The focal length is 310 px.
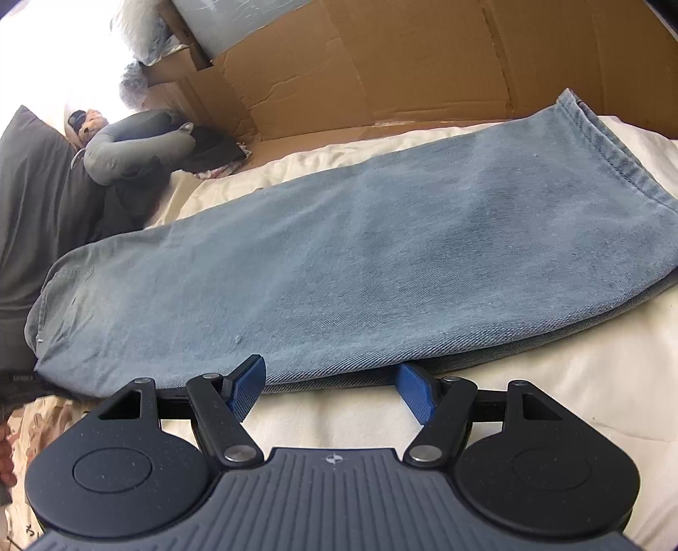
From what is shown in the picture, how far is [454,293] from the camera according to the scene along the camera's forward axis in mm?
170

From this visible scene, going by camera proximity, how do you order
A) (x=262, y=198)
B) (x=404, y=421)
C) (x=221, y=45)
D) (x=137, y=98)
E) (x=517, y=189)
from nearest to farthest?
(x=404, y=421) < (x=517, y=189) < (x=262, y=198) < (x=221, y=45) < (x=137, y=98)

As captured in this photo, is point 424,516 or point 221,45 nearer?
point 424,516

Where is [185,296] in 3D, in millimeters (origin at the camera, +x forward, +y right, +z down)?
(283, -145, 10)

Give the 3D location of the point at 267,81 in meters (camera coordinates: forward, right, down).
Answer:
(0.477, -0.123, -0.370)

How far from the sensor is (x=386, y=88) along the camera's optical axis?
1.219 feet

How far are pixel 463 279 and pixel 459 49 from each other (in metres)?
0.290

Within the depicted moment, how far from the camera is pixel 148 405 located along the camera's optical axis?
6.9 cm

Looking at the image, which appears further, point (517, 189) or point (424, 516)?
point (517, 189)

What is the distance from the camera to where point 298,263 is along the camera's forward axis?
0.795 feet

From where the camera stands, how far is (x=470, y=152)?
0.801ft

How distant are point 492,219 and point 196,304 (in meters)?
0.251

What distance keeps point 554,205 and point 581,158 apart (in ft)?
0.230

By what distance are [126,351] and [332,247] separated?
238 mm

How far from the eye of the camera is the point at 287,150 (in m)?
0.515

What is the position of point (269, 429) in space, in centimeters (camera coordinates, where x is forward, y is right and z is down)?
(17.2, -3.9, 8.6)

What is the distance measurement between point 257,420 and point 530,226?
0.684 feet

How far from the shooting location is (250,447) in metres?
0.058

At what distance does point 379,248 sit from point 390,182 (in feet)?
0.267

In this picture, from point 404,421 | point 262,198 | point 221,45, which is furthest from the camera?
point 221,45

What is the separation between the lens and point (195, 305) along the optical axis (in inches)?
10.53

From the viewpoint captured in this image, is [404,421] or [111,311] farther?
[111,311]

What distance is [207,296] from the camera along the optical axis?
0.267 metres
